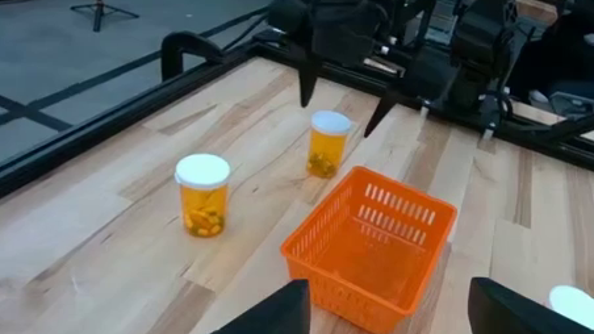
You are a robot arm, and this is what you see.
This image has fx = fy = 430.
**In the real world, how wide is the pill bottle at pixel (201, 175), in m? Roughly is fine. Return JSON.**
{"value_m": 0.04}

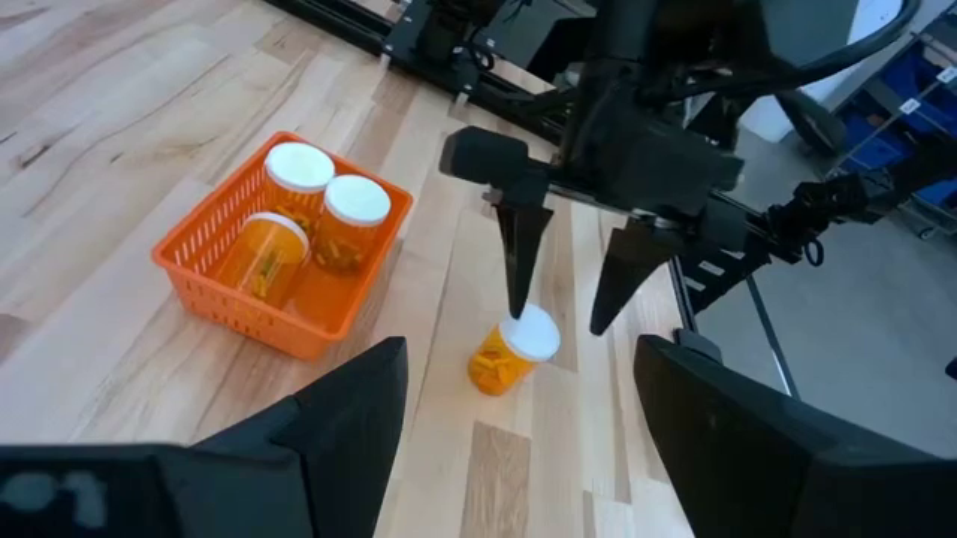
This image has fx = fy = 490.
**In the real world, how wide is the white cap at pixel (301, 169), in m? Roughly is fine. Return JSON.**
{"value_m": 0.04}

